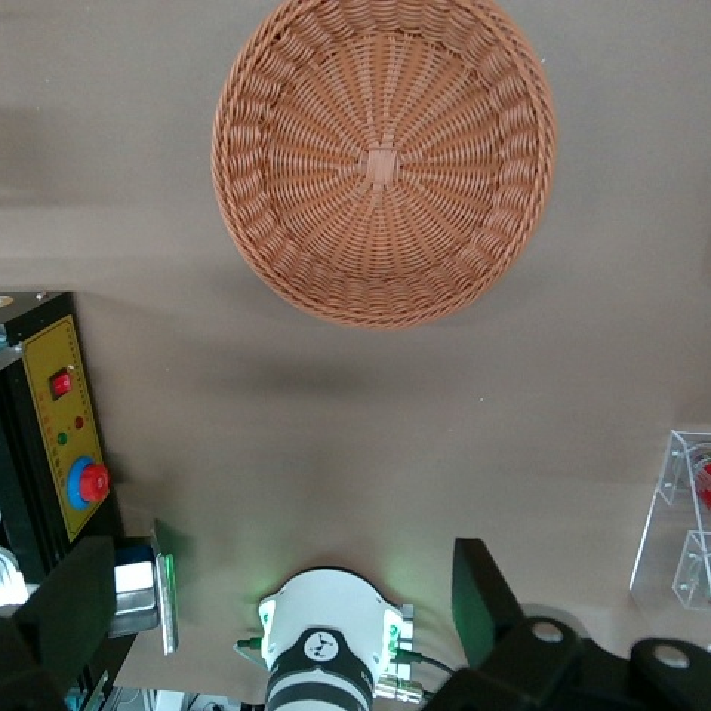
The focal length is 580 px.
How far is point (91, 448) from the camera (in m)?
0.650
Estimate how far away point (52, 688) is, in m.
0.085
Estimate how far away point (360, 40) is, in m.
0.493
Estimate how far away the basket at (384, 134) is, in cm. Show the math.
Physical size ≈ 29.1 cm
Edges: (212, 164), (553, 164)
Apparent size = 553 - 212 = 341 px
Depth = focal length × physical size / apparent size = 580 × 29.1 / 341 = 49.5 cm
